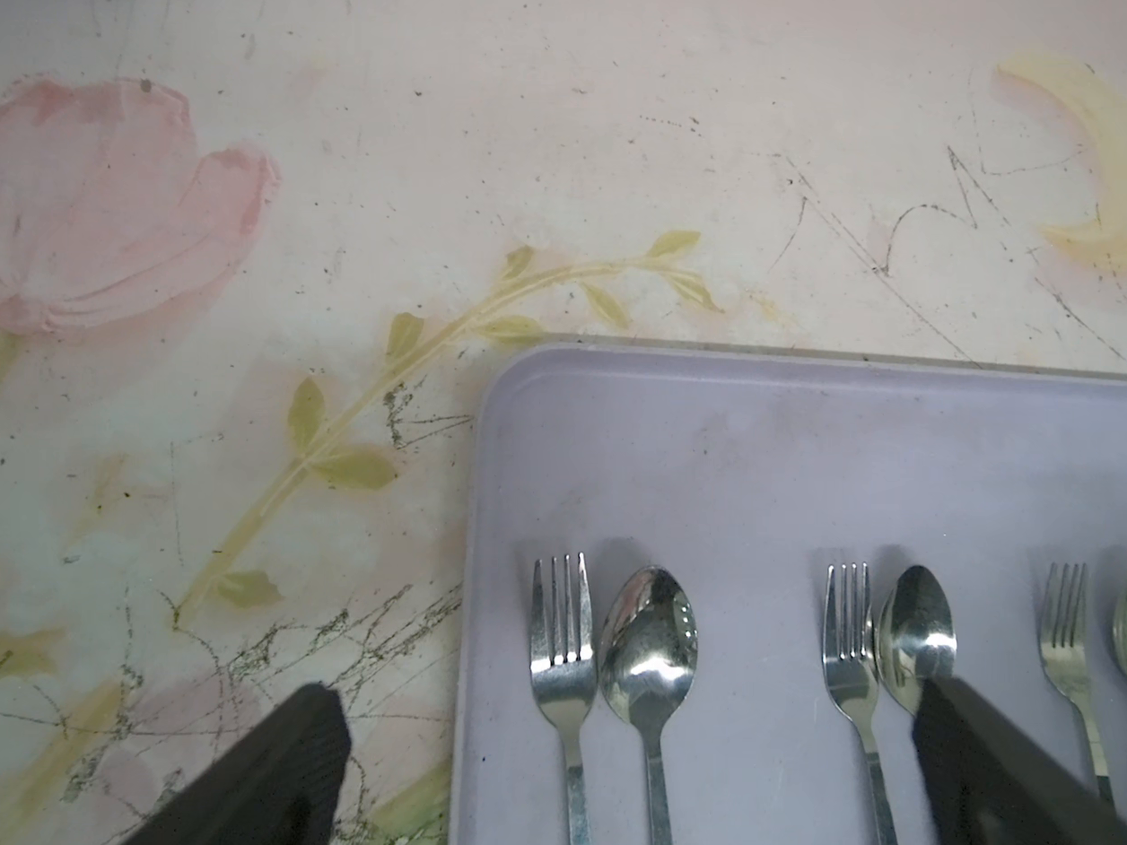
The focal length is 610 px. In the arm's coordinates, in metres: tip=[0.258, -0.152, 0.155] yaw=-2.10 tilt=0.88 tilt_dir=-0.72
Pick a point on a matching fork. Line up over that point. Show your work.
Matching fork: pixel (561, 617)
Where the gripper would land: (548, 673)
Error right in the image ≈ 0.004 m
Error up in the image ≈ 0.019 m
Image right, in the arm's axes = (cos(yaw), sin(yaw)) = (cos(-2.10), sin(-2.10)) = (-0.505, -0.863)
Image up, in the arm's axes = (-sin(yaw), cos(yaw)) = (0.863, -0.505)
Move = error right × image right + error up × image up = 0.004 × (-0.505, -0.863) + 0.019 × (0.863, -0.505) = (0.014, -0.013) m
New position = tip + move = (0.258, -0.152) + (0.014, -0.013) = (0.272, -0.165) m
Length of the move = √(0.014² + (-0.013)²) = 0.019 m
Lined up before moving (within 0.02 m)? 0.019 < 0.02, so yes
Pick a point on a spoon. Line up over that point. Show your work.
Spoon: pixel (650, 621)
Where the gripper would land: (548, 673)
Error right in the image ≈ 0.034 m
Error up in the image ≈ 0.017 m
Image right, in the arm's axes = (cos(yaw), sin(yaw)) = (cos(-2.10), sin(-2.10)) = (-0.505, -0.863)
Image up, in the arm's axes = (-sin(yaw), cos(yaw)) = (0.863, -0.505)
Move = error right × image right + error up × image up = 0.034 × (-0.505, -0.863) + 0.017 × (0.863, -0.505) = (-0.002, -0.038) m
New position = tip + move = (0.258, -0.152) + (-0.002, -0.038) = (0.256, -0.190) m
Length of the move = √((-0.002)² + (-0.038)²) = 0.038 m
Lined up before moving (within 0.02 m)? 0.038 ≥ 0.02, so no
